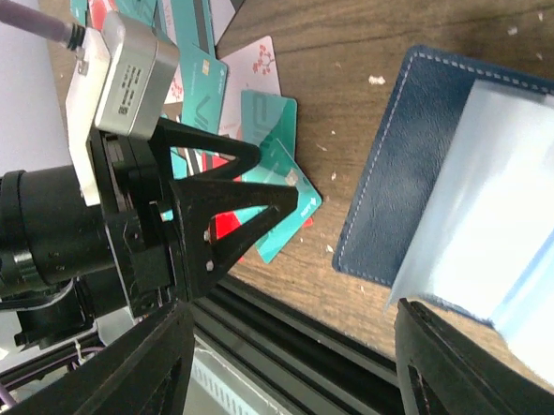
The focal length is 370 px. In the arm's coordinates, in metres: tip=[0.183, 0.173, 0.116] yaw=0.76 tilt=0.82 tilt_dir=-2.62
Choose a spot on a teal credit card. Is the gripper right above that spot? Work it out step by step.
Teal credit card: pixel (268, 115)
Where the gripper would land: (426, 244)
Error right in the image ≈ -0.129 m
Error up in the image ≈ 0.043 m
Image right, in the arm's axes = (cos(yaw), sin(yaw)) = (cos(0.76), sin(0.76)) = (0.725, 0.689)
Image up, in the arm's axes = (-sin(yaw), cos(yaw)) = (-0.689, 0.725)
Move = error right × image right + error up × image up = -0.129 × (0.725, 0.689) + 0.043 × (-0.689, 0.725) = (-0.123, -0.058) m
Goal = tip + move = (0.183, 0.173) + (-0.123, -0.058) = (0.060, 0.115) m
Distance to move = √((-0.123)² + (-0.058)²) = 0.136 m
Lined up (within 0.02 m)? 0.136 ≥ 0.02, so no
